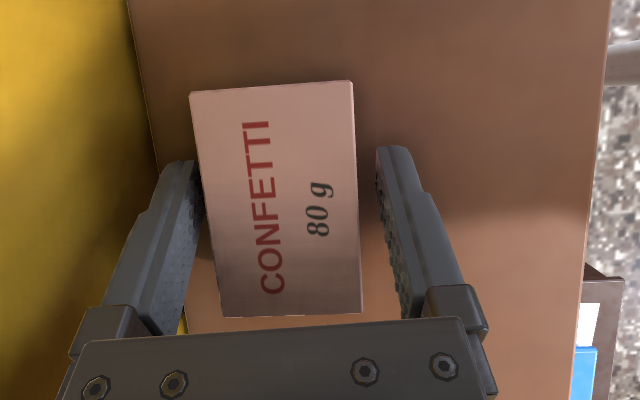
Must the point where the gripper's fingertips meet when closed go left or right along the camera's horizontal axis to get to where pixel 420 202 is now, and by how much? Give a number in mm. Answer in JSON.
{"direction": "right", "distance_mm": 38}

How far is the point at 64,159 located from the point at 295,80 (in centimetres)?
7.5

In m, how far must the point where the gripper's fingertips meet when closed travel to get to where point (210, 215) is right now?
0.031

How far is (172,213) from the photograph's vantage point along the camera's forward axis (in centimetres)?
10.7

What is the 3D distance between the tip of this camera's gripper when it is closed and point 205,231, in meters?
0.047

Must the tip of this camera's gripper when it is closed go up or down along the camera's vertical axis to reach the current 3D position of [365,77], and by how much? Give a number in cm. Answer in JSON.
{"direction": "up", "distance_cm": 3.3}

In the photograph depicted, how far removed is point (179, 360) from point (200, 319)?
0.338ft

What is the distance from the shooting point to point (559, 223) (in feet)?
0.471

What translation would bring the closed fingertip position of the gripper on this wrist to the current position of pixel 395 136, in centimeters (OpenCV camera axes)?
(3.8, -1.4, 0.9)

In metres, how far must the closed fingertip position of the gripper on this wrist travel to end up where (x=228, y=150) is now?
0.027

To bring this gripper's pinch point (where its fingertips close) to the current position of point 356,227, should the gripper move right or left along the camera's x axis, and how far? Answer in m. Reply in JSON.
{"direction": "right", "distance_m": 0.021}

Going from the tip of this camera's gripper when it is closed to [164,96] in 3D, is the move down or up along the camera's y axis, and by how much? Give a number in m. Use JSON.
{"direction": "up", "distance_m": 0.028}

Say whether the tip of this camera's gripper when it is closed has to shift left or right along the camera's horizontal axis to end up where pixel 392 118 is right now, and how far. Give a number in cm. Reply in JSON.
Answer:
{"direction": "right", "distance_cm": 3.6}

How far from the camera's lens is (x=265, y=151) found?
0.352 feet

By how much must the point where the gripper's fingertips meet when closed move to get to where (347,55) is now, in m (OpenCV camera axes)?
(0.020, -0.040, 0.003)

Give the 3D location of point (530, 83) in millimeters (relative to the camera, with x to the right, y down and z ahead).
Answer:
(72, -40, 132)

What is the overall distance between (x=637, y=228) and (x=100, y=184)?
6.301 feet

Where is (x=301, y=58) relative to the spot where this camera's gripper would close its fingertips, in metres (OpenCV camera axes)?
(0.004, -0.040, 0.004)

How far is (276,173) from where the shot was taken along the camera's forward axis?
10.9cm

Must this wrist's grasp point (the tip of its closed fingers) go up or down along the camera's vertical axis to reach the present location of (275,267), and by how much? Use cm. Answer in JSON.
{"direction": "down", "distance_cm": 3.0}
